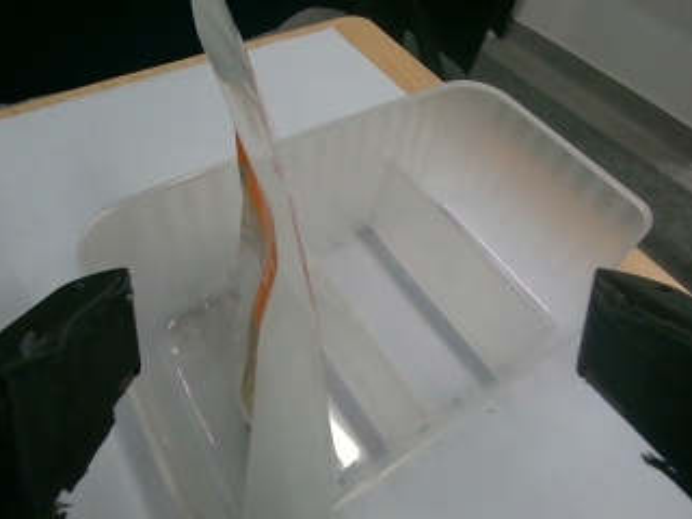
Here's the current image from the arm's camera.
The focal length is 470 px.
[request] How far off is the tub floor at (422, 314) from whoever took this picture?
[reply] about 286 millimetres
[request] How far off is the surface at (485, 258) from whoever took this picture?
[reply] about 241 millimetres
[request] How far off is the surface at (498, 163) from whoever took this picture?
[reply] about 282 millimetres
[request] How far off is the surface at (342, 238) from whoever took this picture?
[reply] about 310 millimetres
